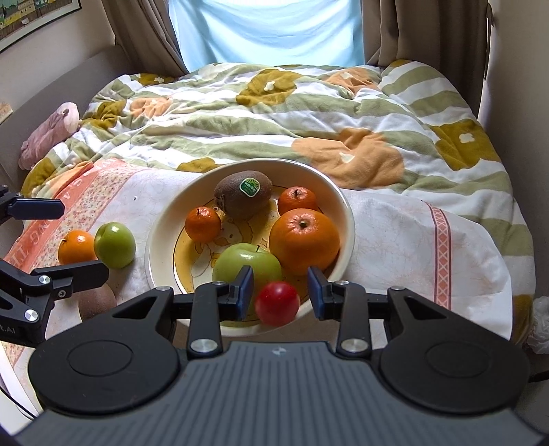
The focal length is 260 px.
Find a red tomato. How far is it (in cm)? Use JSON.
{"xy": [277, 304], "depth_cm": 13.4}
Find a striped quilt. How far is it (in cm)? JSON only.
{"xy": [275, 113], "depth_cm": 76.9}
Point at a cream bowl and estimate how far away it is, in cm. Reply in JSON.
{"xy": [347, 206], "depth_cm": 22.6}
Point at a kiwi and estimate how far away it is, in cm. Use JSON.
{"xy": [98, 302], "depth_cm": 19.2}
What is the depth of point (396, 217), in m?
0.248
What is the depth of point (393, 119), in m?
0.626
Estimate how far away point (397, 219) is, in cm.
24.6
